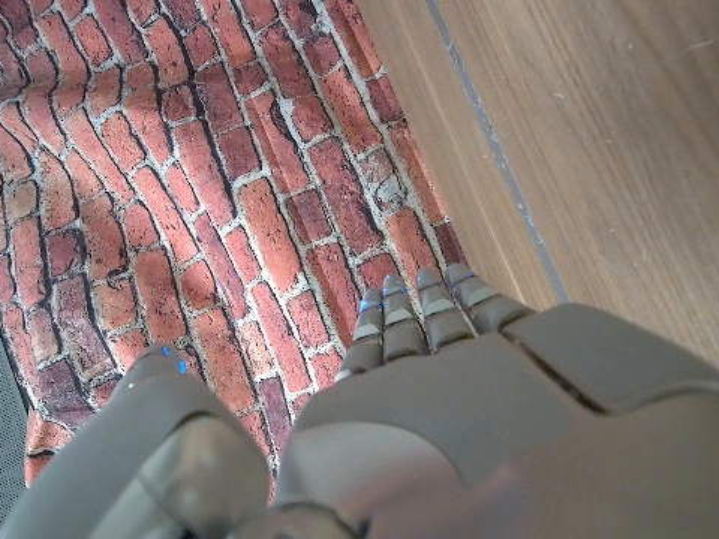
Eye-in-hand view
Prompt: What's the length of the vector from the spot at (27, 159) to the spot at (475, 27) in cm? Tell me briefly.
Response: About 91.5 cm apart.

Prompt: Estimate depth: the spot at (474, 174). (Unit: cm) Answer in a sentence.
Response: The depth is 39.0 cm.

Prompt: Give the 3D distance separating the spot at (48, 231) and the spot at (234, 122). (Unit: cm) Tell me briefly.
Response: Approximately 42.8 cm.

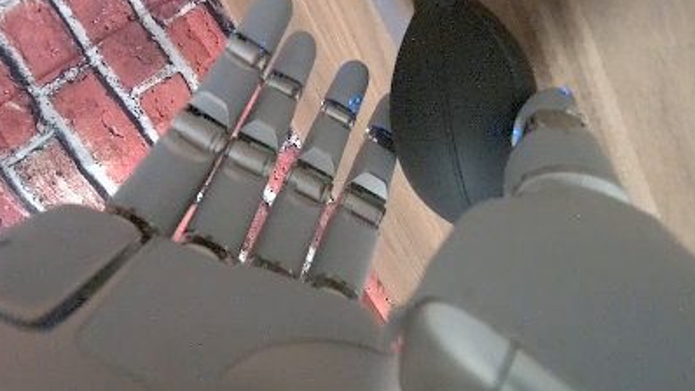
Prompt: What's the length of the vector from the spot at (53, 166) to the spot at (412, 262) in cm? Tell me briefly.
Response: About 38.8 cm apart.

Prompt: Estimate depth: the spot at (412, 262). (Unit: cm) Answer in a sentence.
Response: The depth is 40.1 cm.

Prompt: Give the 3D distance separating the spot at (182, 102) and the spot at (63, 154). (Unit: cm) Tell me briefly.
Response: Approximately 13.6 cm.

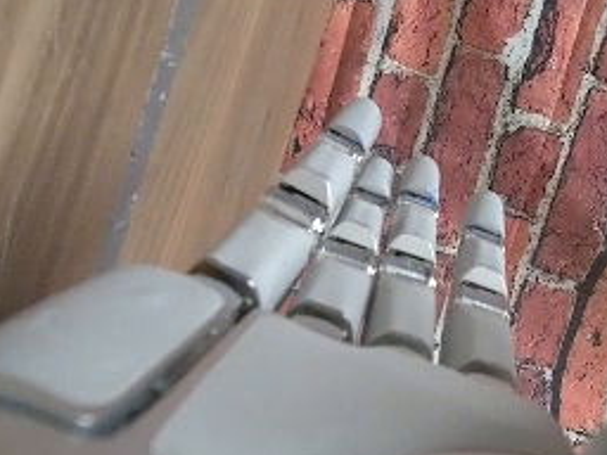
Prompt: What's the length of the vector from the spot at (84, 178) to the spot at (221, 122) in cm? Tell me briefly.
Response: About 12.8 cm apart.

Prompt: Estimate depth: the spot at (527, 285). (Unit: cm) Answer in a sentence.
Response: The depth is 53.4 cm.

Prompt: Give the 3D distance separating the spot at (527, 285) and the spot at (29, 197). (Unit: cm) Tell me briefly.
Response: Approximately 46.7 cm.

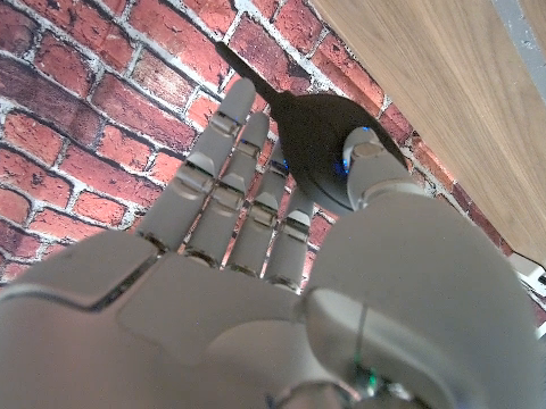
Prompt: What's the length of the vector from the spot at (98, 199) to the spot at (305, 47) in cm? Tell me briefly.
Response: About 50.2 cm apart.

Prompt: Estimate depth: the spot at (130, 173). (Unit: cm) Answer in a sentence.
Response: The depth is 49.7 cm.

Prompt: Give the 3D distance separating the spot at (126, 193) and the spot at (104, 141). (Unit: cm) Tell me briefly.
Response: Approximately 10.6 cm.

